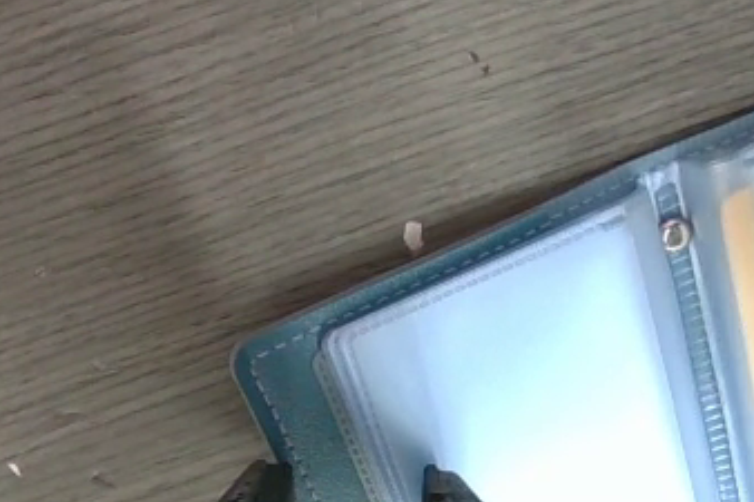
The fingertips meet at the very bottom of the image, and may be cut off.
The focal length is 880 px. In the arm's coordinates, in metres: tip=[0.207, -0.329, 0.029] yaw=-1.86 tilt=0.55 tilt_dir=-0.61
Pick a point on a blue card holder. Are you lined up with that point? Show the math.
Blue card holder: pixel (632, 351)
Going straight down, the gripper lands at: (346, 465)
Offset right in the picture: about 0.051 m
Offset up in the picture: about 0.020 m
Picture right, in the arm's axes = (cos(yaw), sin(yaw)) = (cos(-1.86), sin(-1.86)) = (-0.285, -0.958)
Picture up, in the arm's axes = (-sin(yaw), cos(yaw)) = (0.958, -0.285)
Move = offset right * picture right + offset up * picture up = 0.051 * (-0.285, -0.958) + 0.020 * (0.958, -0.285) = (0.005, -0.055) m
New position = tip + move = (0.207, -0.329) + (0.005, -0.055) = (0.212, -0.384) m
Length of the move = sqrt(0.005^2 + (-0.055)^2) = 0.055 m
Lined up (within 0.02 m)? 0.055 >= 0.02, so no
